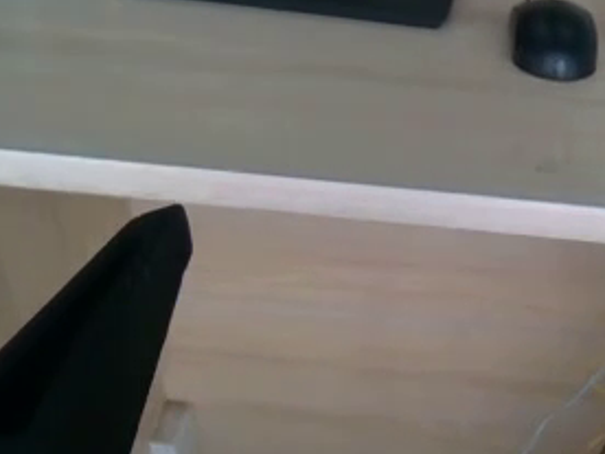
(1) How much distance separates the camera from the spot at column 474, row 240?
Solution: About 87.1 cm from the camera.
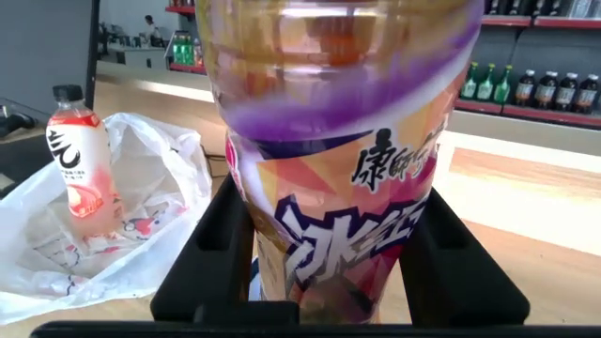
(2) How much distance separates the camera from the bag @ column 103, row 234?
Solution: About 44.0 cm from the camera.
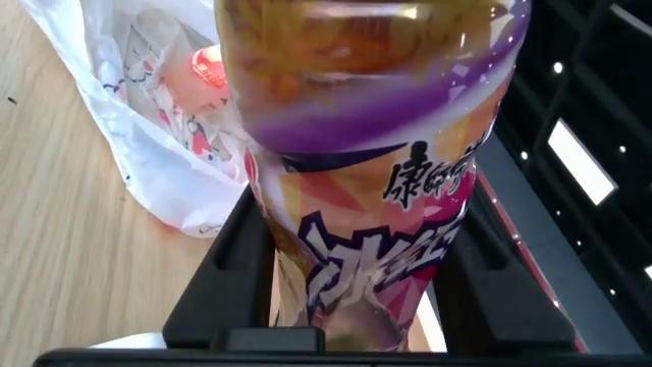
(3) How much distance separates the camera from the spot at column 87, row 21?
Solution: About 24.4 cm from the camera.
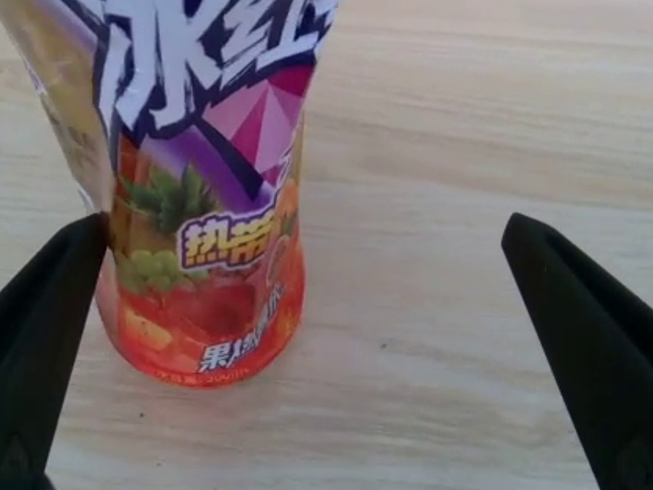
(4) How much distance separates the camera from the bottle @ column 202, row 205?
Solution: About 9.6 cm from the camera.
